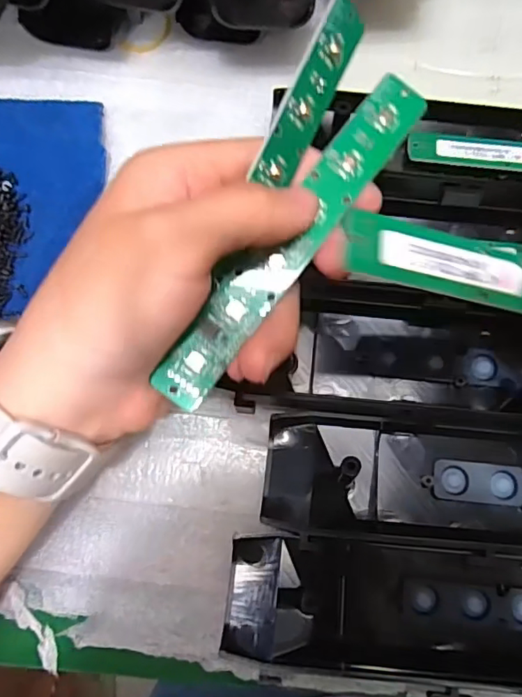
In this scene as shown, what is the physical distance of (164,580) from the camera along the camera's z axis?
234 millimetres

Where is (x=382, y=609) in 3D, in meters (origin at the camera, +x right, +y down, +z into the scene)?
(0.052, 0.112, 0.223)

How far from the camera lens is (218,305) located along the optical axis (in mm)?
184

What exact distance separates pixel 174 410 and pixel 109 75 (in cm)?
17.6

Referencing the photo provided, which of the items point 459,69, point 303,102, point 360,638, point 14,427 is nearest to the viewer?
point 14,427

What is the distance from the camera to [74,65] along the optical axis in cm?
28.1

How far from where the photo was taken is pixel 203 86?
0.284 metres

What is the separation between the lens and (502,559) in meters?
0.224

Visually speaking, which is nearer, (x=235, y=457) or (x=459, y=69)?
(x=235, y=457)

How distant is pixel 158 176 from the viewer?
16.6 centimetres

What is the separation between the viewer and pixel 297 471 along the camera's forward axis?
9.13 inches

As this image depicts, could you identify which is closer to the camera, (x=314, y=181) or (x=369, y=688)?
(x=314, y=181)

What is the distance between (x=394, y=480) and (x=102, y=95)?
238 millimetres

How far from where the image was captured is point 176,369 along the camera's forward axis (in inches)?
7.12

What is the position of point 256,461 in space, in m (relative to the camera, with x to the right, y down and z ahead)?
(-0.002, 0.051, 0.239)

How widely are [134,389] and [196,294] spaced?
0.037 metres

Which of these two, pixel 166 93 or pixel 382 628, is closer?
pixel 382 628

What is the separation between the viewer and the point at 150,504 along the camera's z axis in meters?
0.240

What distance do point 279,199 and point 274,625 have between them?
0.169 metres

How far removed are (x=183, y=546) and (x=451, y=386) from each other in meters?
0.140

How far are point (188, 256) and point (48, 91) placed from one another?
0.192 metres

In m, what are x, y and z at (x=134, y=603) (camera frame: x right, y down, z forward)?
(-0.055, 0.112, 0.237)

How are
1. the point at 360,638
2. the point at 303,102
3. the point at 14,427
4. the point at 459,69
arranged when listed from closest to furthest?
1. the point at 14,427
2. the point at 303,102
3. the point at 360,638
4. the point at 459,69
